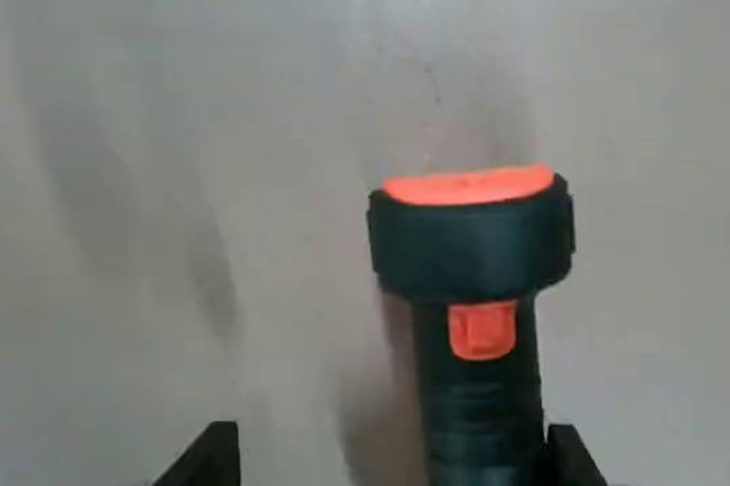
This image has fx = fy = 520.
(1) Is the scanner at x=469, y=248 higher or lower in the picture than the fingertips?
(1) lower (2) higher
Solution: (2) higher
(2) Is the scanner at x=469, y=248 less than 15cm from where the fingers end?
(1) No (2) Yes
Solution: (2) Yes
